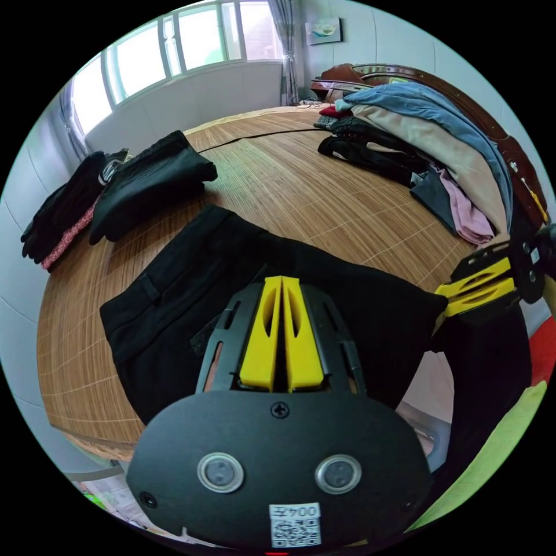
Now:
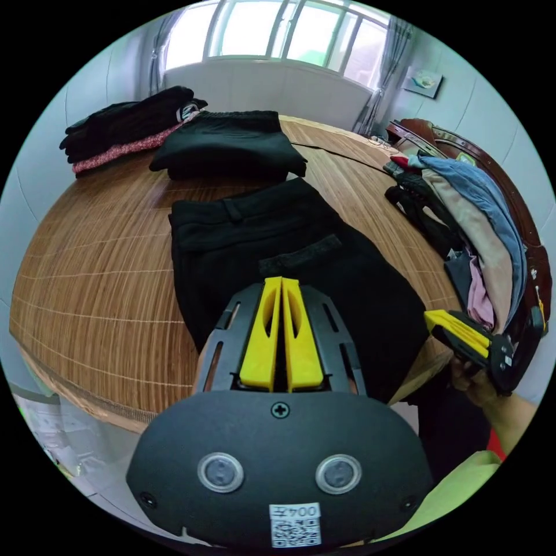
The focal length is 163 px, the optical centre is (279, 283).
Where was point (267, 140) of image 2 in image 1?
[174, 163]
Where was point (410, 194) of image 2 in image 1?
[346, 138]
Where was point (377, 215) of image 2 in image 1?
[311, 175]
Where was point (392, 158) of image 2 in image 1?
[321, 112]
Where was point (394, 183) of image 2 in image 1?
[328, 135]
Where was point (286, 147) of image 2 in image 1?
[190, 161]
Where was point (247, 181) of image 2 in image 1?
[171, 210]
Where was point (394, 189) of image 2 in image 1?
[326, 140]
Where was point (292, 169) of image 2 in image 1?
[204, 178]
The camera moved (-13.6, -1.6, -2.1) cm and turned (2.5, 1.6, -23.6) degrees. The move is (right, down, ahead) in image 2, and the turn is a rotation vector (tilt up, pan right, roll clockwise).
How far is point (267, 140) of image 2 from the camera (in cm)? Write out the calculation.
Same point in image 1: (174, 163)
Lens distortion: too large to triangulate
Estimated depth: about 41.2 cm
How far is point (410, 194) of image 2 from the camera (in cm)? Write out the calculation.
Same point in image 1: (346, 138)
Lens distortion: too large to triangulate
Estimated depth: about 57.6 cm
